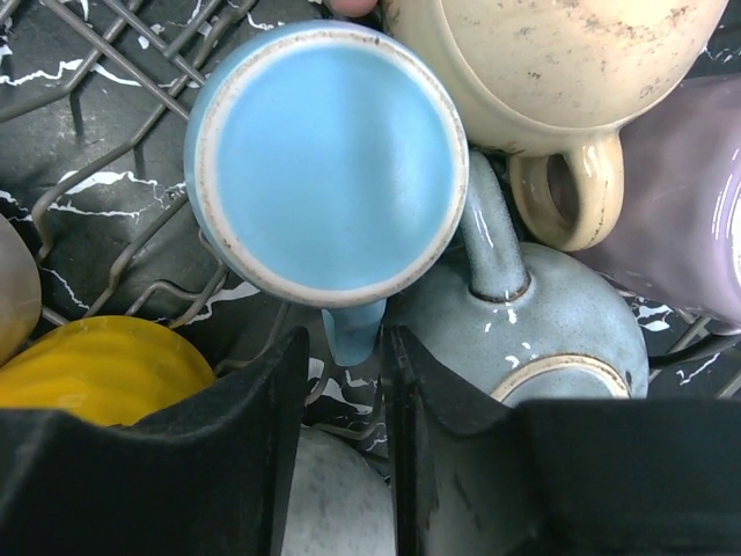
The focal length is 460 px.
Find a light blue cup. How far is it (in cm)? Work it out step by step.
Position in the image: (328, 153)
Edges: (217, 67), (434, 261)
Size in pixels = √((434 − 217)² + (261 − 67)²) = 291 px
Physical size ≈ 5.9 cm
Distance = focal length × physical size / size in pixels = 460 × 5.9 / 291 = 9.3 cm
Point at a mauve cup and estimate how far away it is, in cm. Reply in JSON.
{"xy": [673, 248], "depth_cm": 14.5}
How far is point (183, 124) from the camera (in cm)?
18.6
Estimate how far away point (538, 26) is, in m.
0.11
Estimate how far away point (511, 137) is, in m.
0.14
